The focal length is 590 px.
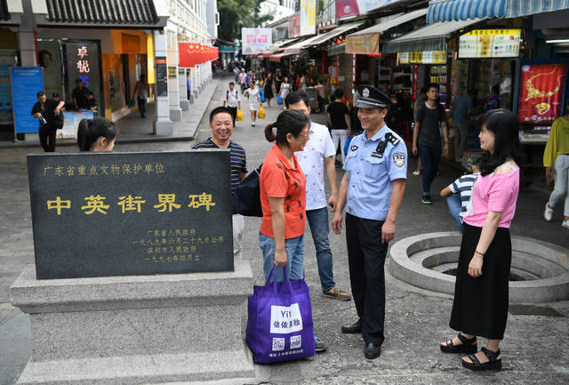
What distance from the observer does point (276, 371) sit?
4211 mm

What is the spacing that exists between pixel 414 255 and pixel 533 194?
436 centimetres

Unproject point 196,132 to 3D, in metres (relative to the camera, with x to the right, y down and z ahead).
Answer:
(-2.97, -2.00, 19.92)

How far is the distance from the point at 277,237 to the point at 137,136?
14846 mm

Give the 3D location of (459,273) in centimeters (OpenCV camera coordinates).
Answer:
(128, 59, 436)

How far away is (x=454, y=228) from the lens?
8219 mm

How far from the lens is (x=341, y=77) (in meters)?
25.4

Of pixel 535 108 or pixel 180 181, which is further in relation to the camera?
pixel 535 108

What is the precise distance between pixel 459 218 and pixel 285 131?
2.99 meters

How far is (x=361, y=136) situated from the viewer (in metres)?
4.61

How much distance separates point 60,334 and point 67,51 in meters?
17.1

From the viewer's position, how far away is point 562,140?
25.7 feet

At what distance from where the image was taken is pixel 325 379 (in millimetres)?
4125

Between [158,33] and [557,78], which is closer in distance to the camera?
[557,78]

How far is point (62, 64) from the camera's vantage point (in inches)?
753

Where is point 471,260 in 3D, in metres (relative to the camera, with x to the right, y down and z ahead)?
(1.29, 0.47, 4.08)

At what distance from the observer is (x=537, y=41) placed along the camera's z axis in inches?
385

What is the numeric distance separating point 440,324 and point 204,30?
47677 millimetres

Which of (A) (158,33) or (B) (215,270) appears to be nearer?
(B) (215,270)

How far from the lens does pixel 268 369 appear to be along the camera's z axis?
4.23m

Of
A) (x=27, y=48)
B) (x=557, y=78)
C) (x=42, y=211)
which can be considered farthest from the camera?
(x=27, y=48)

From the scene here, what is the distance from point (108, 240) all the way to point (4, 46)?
51.5 feet

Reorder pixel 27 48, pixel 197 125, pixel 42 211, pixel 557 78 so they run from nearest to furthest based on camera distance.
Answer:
pixel 42 211, pixel 557 78, pixel 27 48, pixel 197 125
